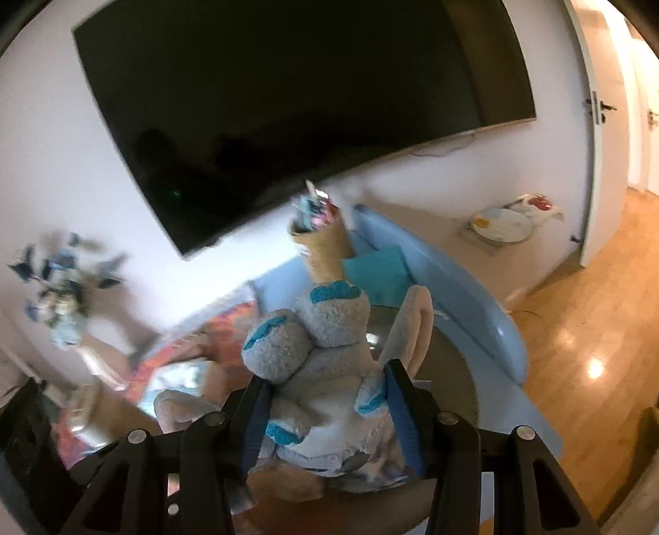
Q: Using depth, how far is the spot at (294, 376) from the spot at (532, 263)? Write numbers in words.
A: One hundred thirty-nine centimetres
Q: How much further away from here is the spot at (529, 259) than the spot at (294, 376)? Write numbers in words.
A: Ninety-three centimetres
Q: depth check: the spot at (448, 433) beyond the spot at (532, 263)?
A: No
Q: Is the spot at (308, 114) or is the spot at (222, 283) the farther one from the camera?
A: The spot at (222, 283)
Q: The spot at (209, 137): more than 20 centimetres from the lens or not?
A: Yes
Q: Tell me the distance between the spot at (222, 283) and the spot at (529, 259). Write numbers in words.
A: One hundred twenty-seven centimetres
